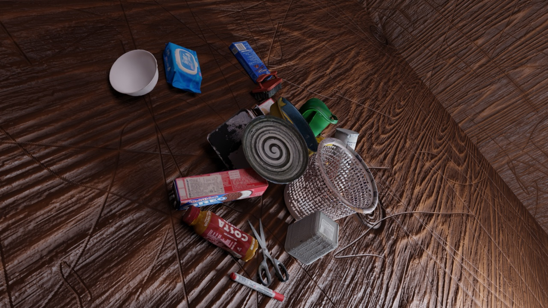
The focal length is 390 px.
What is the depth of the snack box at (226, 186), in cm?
88.8
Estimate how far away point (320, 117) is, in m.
1.283
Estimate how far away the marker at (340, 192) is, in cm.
130.2
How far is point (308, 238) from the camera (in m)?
0.970
